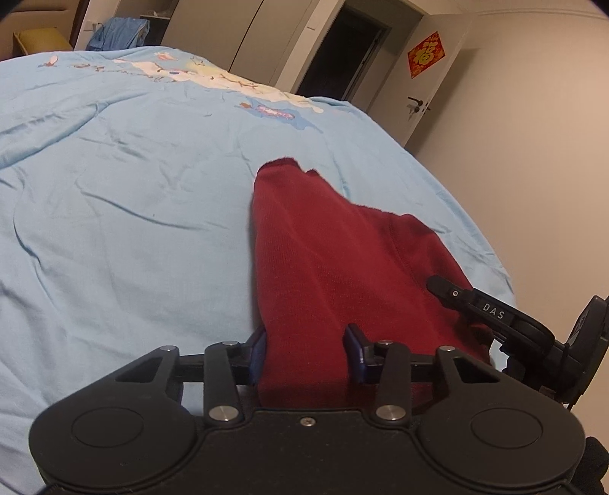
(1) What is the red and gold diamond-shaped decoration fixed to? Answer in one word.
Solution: Door
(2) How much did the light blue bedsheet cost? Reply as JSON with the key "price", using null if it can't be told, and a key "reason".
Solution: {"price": null, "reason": "The photo doesn't show what the bedsheet cost."}
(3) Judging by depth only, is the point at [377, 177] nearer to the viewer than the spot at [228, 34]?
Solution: yep
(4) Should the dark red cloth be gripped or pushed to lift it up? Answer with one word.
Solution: Gripped
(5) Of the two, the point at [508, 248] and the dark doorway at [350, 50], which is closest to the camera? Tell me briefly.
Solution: The nearer one is the point at [508, 248].
